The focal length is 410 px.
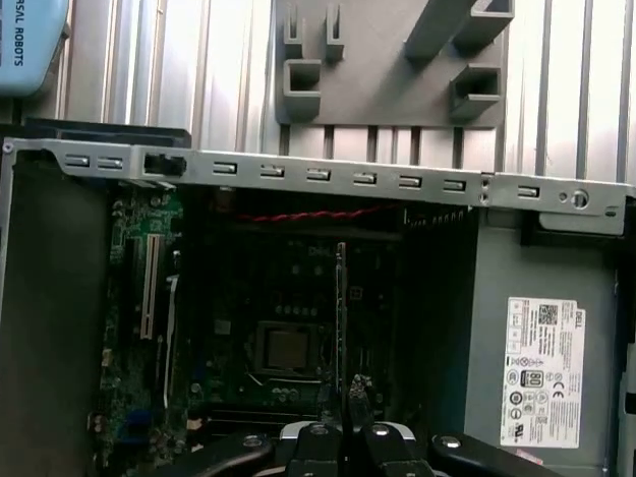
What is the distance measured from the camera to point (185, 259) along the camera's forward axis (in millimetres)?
283

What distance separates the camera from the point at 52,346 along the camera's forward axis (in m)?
0.275

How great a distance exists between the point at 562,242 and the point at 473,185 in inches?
2.22

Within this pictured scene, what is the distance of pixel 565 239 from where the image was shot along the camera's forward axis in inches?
7.98

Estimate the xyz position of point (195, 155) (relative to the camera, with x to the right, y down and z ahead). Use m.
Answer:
(-0.057, -0.039, 0.189)

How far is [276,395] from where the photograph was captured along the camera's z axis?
343 mm

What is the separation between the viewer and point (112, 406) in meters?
0.334

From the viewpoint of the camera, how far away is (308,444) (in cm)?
10.8

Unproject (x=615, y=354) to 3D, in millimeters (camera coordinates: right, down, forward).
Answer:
(157, 61, 211)

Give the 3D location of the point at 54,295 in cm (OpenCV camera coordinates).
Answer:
(-18.2, 3.9, 27.4)

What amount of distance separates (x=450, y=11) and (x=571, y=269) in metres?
0.199

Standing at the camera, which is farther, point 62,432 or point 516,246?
point 62,432

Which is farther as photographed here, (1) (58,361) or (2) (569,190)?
(1) (58,361)

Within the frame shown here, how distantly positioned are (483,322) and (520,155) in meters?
0.224

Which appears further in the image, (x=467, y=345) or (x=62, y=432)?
(x=62, y=432)

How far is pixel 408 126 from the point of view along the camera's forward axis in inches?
14.33

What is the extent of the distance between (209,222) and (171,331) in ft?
0.338

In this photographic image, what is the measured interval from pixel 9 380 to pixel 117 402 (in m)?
0.113

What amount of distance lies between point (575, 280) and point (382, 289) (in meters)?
0.162

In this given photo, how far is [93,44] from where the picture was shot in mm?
356

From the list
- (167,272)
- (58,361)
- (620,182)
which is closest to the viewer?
(58,361)

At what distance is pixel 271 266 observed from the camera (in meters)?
0.345

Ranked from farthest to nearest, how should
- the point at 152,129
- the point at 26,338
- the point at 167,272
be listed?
1. the point at 167,272
2. the point at 26,338
3. the point at 152,129
